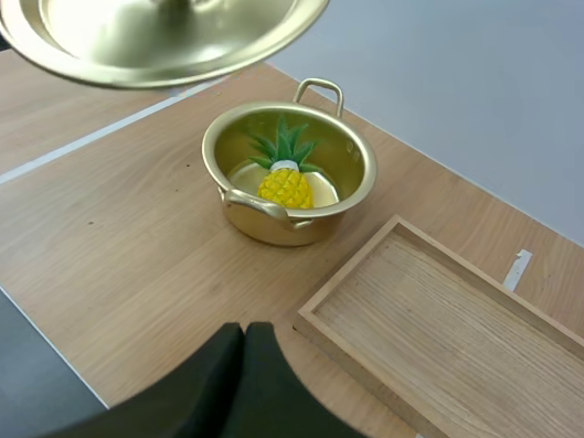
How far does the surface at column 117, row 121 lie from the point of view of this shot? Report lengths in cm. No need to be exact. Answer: Roughly 50 centimetres.
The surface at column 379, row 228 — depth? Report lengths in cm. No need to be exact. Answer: About 45 centimetres from the camera.
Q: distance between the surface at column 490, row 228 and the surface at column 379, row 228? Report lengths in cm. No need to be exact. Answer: Approximately 13 centimetres.
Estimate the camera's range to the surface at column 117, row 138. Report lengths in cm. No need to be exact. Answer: About 48 centimetres from the camera.
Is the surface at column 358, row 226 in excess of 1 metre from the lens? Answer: No
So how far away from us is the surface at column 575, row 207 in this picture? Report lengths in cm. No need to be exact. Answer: 46 centimetres, roughly.
